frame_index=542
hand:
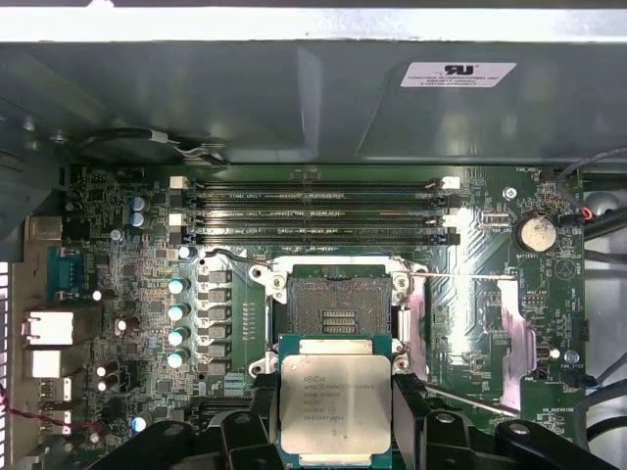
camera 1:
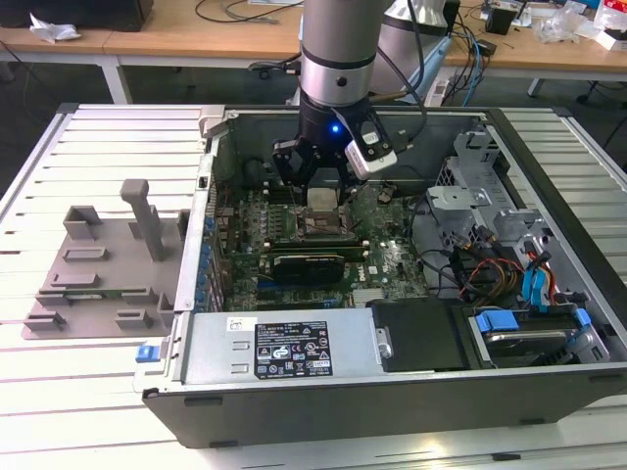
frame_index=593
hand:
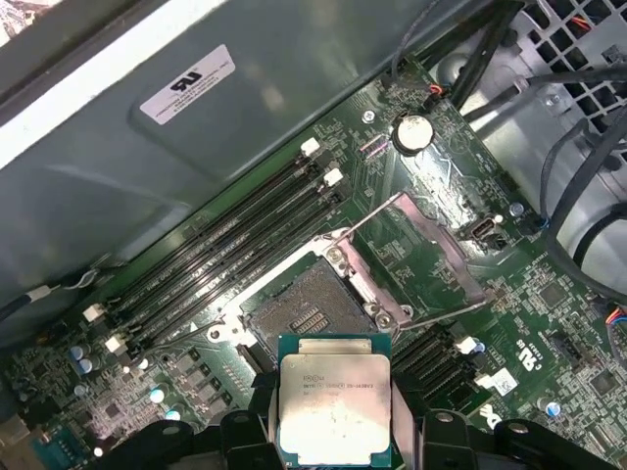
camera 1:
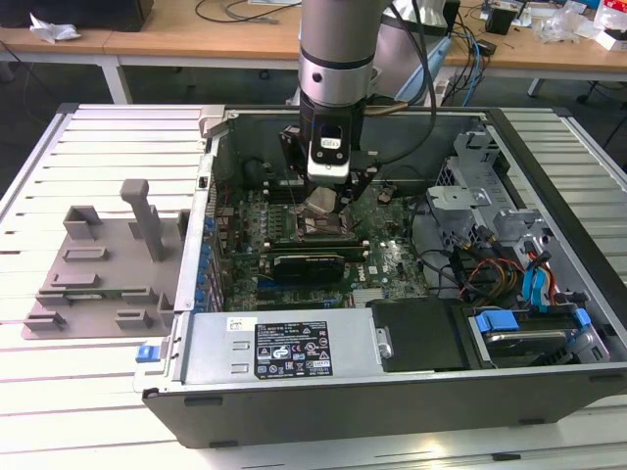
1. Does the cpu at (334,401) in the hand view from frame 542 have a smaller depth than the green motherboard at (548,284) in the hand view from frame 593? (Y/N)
Y
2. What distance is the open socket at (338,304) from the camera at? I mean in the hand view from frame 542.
~0.220 metres
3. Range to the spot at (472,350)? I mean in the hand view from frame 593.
~0.214 metres
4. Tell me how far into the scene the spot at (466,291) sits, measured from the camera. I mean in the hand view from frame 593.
~0.224 metres
